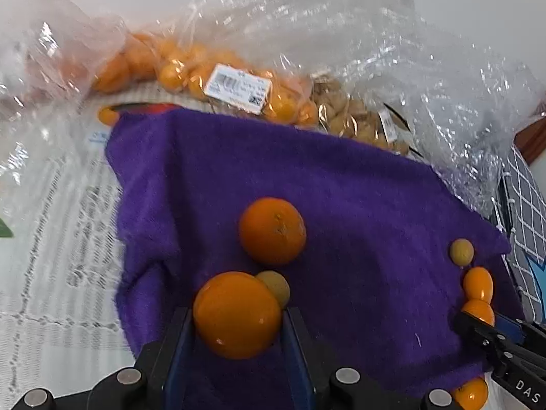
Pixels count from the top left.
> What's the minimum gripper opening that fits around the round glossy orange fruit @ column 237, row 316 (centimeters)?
3.0 cm wide.
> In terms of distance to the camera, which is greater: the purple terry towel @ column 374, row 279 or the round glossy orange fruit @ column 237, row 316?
Looks like the purple terry towel.
